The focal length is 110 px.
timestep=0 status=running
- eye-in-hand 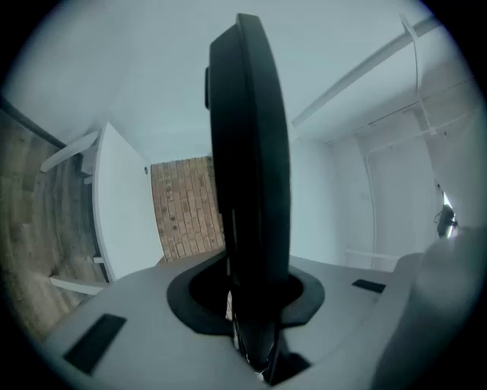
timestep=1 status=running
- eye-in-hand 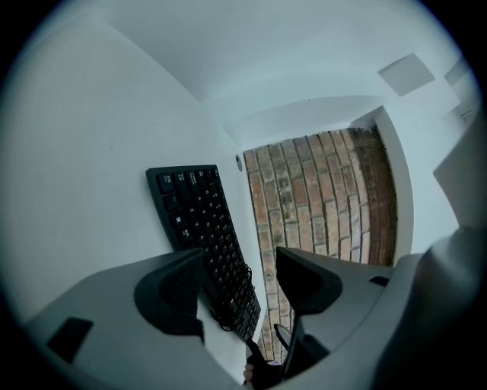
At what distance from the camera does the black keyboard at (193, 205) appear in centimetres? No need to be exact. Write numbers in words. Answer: sixteen centimetres
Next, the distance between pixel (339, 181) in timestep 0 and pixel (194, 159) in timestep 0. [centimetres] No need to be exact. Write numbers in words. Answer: two hundred forty-six centimetres
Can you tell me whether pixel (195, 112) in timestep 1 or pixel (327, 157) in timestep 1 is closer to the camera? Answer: pixel (195, 112) in timestep 1
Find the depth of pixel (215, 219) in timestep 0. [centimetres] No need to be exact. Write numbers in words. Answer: one hundred nineteen centimetres
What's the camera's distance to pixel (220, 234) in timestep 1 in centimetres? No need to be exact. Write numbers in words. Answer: twenty-one centimetres
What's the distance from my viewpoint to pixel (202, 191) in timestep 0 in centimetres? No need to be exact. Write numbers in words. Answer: one hundred eighteen centimetres
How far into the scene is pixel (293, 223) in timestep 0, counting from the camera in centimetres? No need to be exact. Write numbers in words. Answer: one hundred forty-two centimetres
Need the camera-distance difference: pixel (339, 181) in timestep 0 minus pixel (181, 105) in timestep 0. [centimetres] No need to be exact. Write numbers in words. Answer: one hundred twenty-five centimetres
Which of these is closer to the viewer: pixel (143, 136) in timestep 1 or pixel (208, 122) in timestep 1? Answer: pixel (143, 136) in timestep 1
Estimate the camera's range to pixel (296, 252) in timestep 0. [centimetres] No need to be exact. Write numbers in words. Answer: one hundred forty-three centimetres
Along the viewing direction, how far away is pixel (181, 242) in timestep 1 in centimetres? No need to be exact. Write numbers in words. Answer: thirteen centimetres
